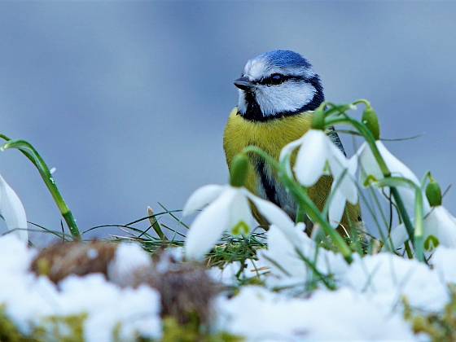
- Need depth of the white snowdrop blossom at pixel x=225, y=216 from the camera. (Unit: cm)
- 27.5 cm.
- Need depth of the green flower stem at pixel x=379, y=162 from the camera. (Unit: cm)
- 29.3 cm.
